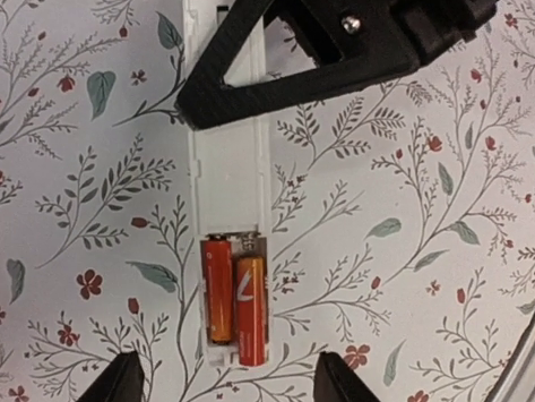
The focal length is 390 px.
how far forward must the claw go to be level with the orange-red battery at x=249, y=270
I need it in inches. 2.0 in.
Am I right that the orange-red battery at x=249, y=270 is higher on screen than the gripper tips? Yes.
